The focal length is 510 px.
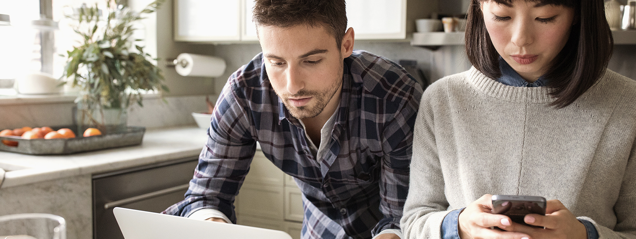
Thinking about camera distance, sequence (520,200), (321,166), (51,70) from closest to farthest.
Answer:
(520,200), (321,166), (51,70)

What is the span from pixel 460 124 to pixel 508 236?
0.96ft

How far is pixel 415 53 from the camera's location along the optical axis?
8.87 feet

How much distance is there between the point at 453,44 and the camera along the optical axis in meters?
2.29

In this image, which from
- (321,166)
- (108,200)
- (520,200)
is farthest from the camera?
(108,200)

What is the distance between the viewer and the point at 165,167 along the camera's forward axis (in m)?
2.06

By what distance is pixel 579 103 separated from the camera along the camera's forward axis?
0.90 meters

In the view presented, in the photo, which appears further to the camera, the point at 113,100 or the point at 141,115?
the point at 141,115

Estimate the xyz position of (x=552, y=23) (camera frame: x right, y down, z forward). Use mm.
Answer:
(374, -153, 811)

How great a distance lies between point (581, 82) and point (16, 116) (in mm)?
2164

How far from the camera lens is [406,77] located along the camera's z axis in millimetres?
1270

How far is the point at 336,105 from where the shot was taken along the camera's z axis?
1.28 m

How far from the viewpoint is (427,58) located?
8.80 ft

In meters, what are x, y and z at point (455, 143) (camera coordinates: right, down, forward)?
(0.27, 0.05, 1.01)

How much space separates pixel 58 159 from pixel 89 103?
1.20 feet

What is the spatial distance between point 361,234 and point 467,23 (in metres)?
0.69

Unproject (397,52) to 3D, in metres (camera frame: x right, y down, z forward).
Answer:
(0.43, -0.36, 2.75)

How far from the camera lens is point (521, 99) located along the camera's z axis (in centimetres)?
93

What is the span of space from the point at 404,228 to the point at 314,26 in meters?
0.46

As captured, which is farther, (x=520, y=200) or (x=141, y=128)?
(x=141, y=128)

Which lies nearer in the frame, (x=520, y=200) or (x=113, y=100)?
(x=520, y=200)

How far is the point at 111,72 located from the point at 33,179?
65cm

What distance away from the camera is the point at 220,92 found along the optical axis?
127 inches
